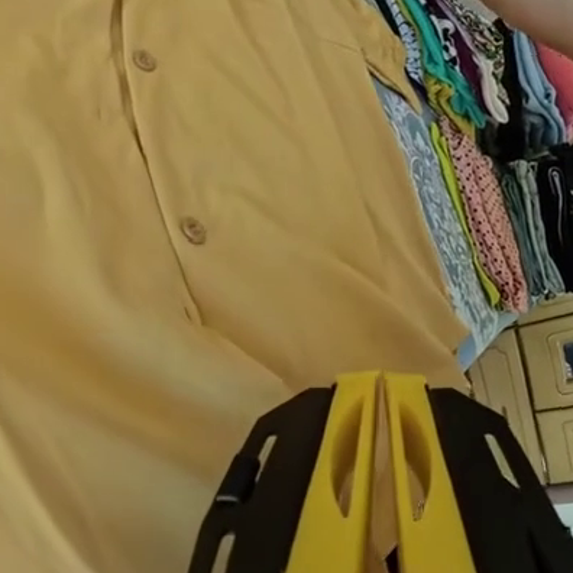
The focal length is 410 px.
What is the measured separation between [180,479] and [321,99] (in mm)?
363

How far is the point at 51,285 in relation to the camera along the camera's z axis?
0.162m

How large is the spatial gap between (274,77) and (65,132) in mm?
213

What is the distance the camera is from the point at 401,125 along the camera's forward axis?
2.065 feet

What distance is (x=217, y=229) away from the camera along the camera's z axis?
0.249 m

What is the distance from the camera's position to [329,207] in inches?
13.55

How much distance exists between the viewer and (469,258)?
69.7cm

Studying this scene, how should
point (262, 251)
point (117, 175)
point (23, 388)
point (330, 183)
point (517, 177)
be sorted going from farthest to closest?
point (517, 177), point (330, 183), point (262, 251), point (117, 175), point (23, 388)

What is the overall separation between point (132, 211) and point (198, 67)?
148 millimetres

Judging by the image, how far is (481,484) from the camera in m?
0.071

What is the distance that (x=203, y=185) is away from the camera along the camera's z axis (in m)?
0.255

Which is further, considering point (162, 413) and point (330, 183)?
point (330, 183)

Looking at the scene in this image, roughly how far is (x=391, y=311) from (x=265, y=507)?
282mm

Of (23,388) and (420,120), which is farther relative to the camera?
(420,120)

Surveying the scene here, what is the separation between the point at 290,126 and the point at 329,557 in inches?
13.33

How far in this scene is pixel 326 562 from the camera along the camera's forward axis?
0.061 m

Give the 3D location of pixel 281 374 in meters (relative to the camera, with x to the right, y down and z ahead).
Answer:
(-0.004, 0.051, 0.238)

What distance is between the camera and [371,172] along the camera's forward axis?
42.1 cm

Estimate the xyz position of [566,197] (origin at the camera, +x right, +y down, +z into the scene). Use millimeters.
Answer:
(749, -292, 963)

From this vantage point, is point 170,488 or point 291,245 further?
point 291,245

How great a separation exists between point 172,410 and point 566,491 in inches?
82.07

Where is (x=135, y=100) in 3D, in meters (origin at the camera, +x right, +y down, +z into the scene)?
(-0.093, -0.114, 0.236)

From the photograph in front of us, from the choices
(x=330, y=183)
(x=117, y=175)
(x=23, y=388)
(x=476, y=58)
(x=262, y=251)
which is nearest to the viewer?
(x=23, y=388)
